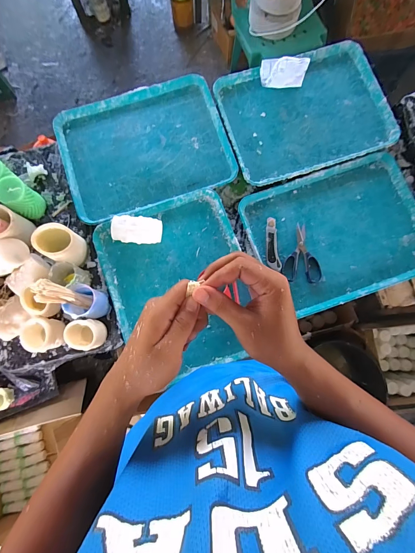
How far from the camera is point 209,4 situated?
1.60 metres

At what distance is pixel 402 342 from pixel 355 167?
0.89 m

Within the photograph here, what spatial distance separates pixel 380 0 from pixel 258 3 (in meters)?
0.63

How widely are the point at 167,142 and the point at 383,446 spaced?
0.80 meters

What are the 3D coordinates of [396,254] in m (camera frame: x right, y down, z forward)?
(0.484, -0.057, 0.746)

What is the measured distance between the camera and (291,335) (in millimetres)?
298

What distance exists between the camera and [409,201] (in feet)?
2.47

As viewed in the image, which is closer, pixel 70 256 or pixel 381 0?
pixel 70 256

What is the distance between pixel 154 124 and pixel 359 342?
1042 millimetres

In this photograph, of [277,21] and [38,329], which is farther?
[277,21]

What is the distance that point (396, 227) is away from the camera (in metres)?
0.76

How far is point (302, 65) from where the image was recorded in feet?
2.53

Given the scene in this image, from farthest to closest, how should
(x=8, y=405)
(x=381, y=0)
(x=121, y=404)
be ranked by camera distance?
(x=381, y=0) → (x=8, y=405) → (x=121, y=404)

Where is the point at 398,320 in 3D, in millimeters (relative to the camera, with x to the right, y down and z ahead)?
(804, 186, 1222)

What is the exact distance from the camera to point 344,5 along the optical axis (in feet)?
4.00

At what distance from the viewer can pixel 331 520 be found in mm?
211

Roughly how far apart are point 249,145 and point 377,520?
31.41 inches

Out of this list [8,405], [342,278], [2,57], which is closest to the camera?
[342,278]

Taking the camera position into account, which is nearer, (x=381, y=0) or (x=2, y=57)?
(x=381, y=0)

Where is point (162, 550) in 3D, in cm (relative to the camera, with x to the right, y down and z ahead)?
(-3.3, 19.9, 21.2)

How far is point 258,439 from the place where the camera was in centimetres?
31.0

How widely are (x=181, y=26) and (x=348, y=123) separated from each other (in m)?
1.38

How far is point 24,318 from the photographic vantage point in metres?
0.68
